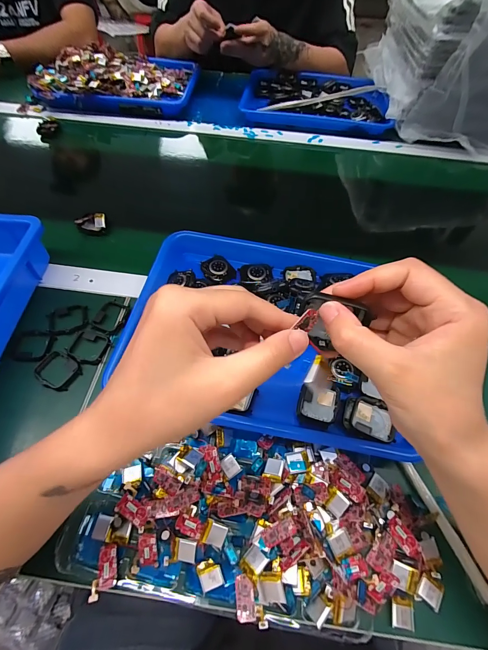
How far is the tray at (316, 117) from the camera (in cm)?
74.1
